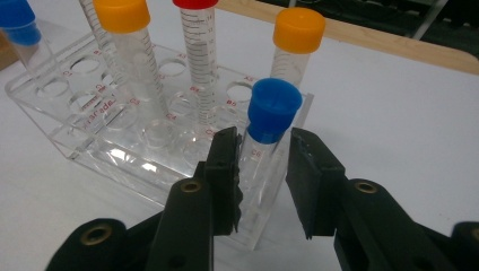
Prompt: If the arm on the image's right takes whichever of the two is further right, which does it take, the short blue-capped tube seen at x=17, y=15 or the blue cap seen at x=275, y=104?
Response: the blue cap

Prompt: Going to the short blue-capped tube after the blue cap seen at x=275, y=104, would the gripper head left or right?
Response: left

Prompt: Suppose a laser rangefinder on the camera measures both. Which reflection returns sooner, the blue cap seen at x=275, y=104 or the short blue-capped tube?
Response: the blue cap

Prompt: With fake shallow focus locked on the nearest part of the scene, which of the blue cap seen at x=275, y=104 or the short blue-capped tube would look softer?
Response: the short blue-capped tube

